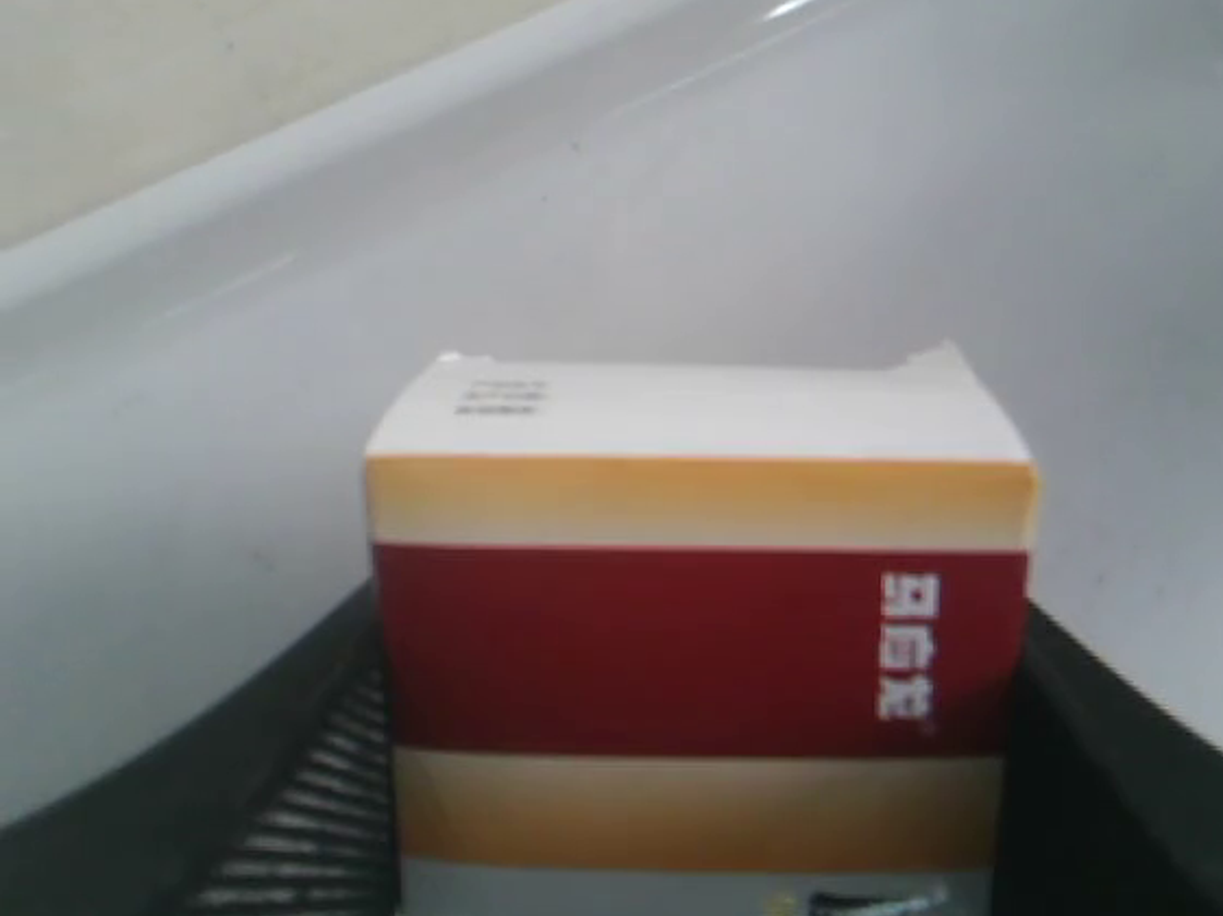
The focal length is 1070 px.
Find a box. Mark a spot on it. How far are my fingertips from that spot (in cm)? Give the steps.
Where the fingertips would meet: pixel (708, 643), depth ≈ 12.0 cm
Box: pixel (705, 611), depth ≈ 9.1 cm
Ahead = object depth - fingertip depth = 9.1 - 12.0 = -2.9 cm
Right of the fingertips ≈ -0.1 cm
Down from the fingertips ≈ -1.0 cm
Total distance = sqrt(ahead^2 + right^2 + down^2) = sqrt((-2.9)^2 + (-0.1)^2 + (-1.0)^2) = 3.1 cm
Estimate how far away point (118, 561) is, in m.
0.16
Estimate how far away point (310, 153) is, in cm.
15.0
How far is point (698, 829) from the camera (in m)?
0.10
